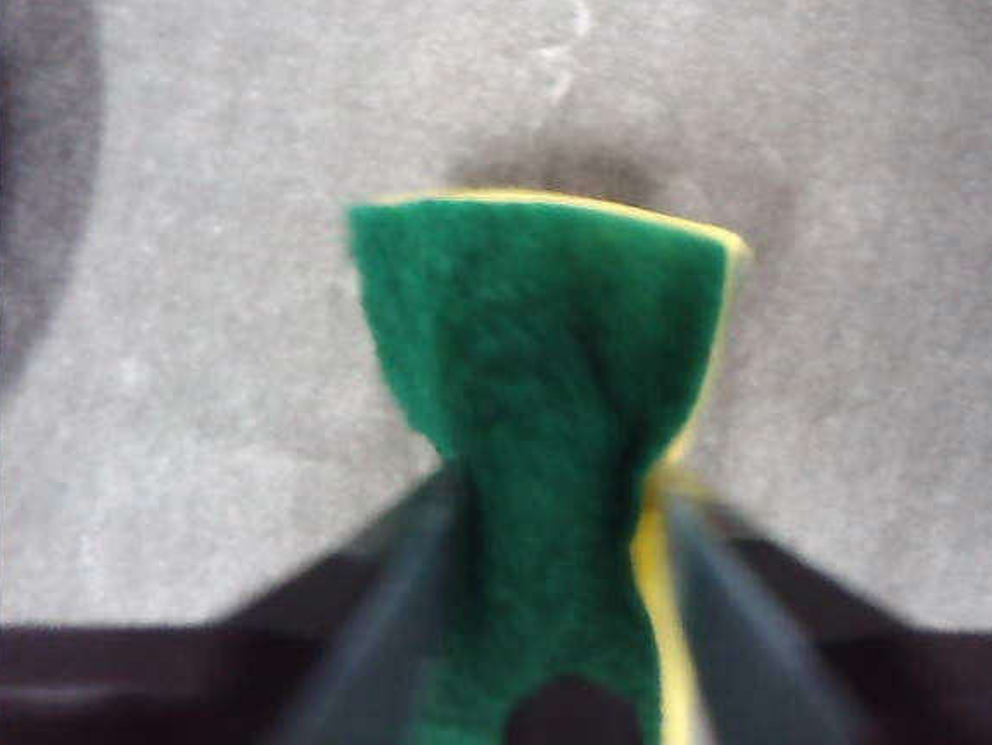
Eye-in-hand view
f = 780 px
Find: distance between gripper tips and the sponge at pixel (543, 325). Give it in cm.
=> ~2.9 cm.
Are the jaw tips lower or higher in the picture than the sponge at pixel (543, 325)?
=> Lower.
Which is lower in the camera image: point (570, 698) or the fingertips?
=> Point (570, 698).
